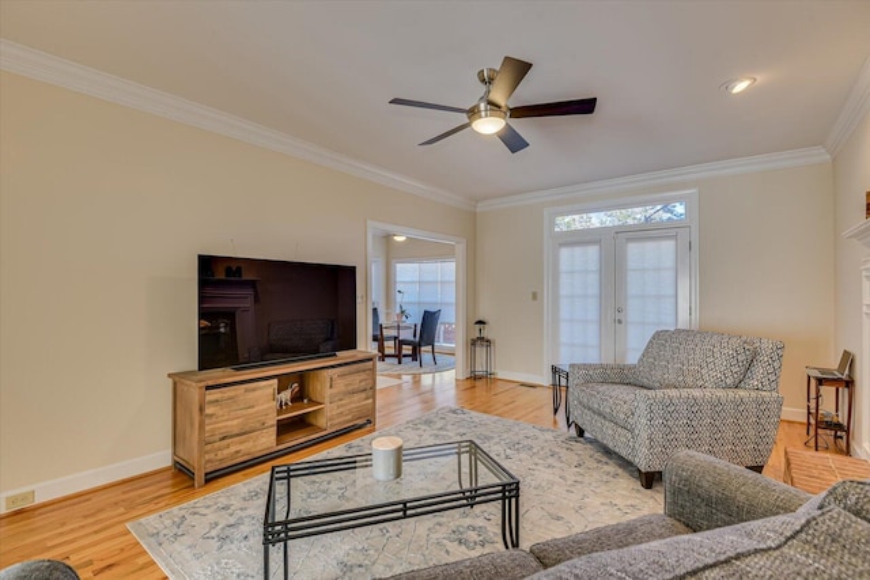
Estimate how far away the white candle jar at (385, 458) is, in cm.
186.9
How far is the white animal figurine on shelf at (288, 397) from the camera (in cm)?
321.7
